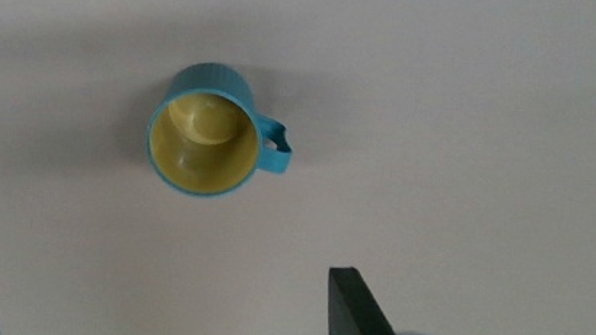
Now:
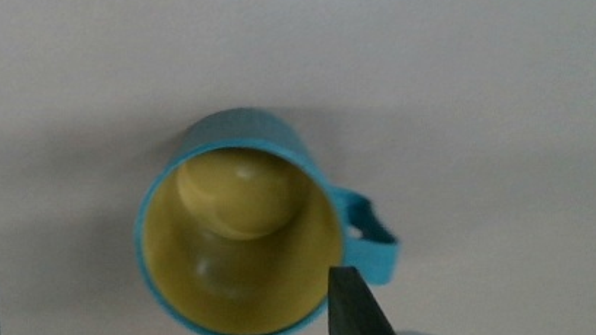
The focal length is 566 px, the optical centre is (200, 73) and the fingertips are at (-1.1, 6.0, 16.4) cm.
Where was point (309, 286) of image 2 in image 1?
[239, 171]
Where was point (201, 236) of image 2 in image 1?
[181, 141]
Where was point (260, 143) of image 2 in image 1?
[222, 93]
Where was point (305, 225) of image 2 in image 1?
[243, 139]
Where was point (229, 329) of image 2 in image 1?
[193, 189]
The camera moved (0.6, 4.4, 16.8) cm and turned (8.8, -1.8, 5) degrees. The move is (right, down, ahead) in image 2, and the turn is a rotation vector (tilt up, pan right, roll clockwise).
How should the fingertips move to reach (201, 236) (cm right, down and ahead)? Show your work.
In image 1: (181, 141)
Lens distortion: small
With the camera's turn undone = (181, 141) rotated by (-8.8, 1.8, -5) degrees = (209, 232)
Parallax in x = 209 − 201 = 8 px, too small to triangulate
Depth ≈ 29.9 cm
Right of the camera = (x − centre x) × depth ÷ focal length = (201 − 200) × 29.9 ÷ 566 = 0.1 cm
Down from the camera = (y − centre y) × depth ÷ focal length = (236 − 73) × 29.9 ÷ 566 = 8.6 cm
From the fingertips = (right, down, depth) − fingertips = (0.1, 8.6, 29.9) − (-1.1, 6.0, 16.4) = (1.2, 2.6, 13.5) cm
Between the fingers? no
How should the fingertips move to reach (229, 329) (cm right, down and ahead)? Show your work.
In image 1: (193, 189)
Lens distortion: small
With the camera's turn undone = (193, 189) rotated by (-8.8, 1.8, -5) degrees = (225, 283)
Parallax in y = 283 − 329 = -46 px
Pixels from centre = 283 − 73 = 210 px
Depth = (focal length × move down − pixels from centre × move ahead) ÷ parallax = (566 × 4.4 − 210 × 16.8) ÷ (-46) = (2490.4 − 3528) ÷ (-46) = -1037.6 ÷ (-46) = 22.6 cm
Right of the camera = (x − centre x) × depth ÷ focal length = (229 − 200) × 22.6 ÷ 566 = 1.2 cm
Down from the camera = (y − centre y) × depth ÷ focal length = (329 − 73) × 22.6 ÷ 566 = 10.2 cm
From the fingertips = (right, down, depth) − fingertips = (1.2, 10.2, 22.6) − (-1.1, 6.0, 16.4) = (2.3, 4.2, 6.2) cm
Between the fingers? no
